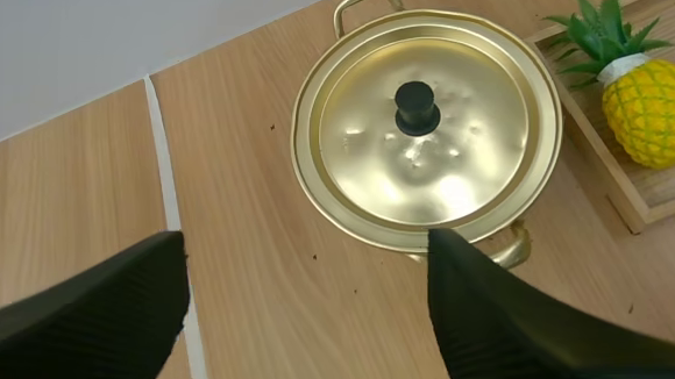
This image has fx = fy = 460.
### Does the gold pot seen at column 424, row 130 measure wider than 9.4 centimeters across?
Yes.

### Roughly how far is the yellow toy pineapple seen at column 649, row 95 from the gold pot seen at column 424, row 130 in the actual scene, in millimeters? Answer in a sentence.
The real-world distance between the yellow toy pineapple seen at column 649, row 95 and the gold pot seen at column 424, row 130 is approximately 139 millimeters.

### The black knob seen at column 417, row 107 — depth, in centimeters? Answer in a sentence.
The black knob seen at column 417, row 107 is at a depth of 26.2 centimeters.

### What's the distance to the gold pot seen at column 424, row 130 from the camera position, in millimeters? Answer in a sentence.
Relative to the camera, the gold pot seen at column 424, row 130 sits at a depth of 278 millimeters.

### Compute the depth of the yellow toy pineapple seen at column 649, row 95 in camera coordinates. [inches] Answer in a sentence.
The camera is separated from the yellow toy pineapple seen at column 649, row 95 by 10.8 inches.

